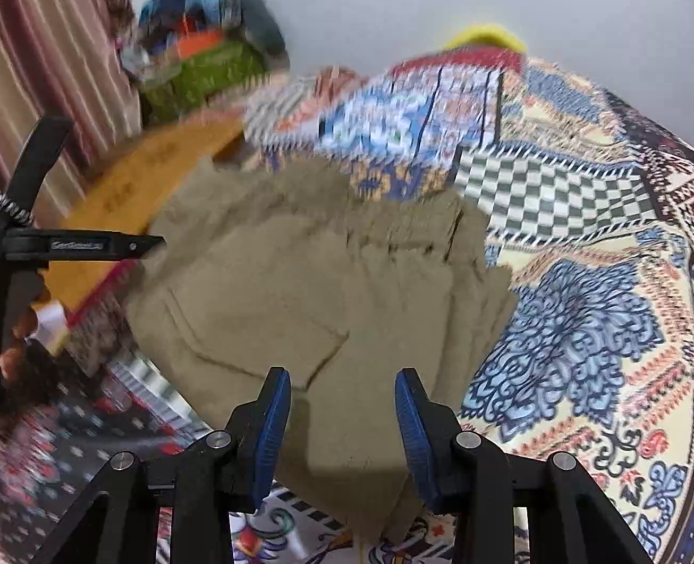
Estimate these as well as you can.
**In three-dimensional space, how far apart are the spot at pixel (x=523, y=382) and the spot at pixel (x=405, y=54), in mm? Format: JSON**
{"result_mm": 1317}

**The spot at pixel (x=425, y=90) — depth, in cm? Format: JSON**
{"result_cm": 36.4}

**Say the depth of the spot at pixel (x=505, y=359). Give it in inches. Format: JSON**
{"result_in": 6.1}

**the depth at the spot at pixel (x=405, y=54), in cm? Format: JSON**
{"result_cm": 104.6}

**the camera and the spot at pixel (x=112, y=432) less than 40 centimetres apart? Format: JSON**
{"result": true}

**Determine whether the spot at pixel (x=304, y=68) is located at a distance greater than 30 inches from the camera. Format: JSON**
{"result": true}

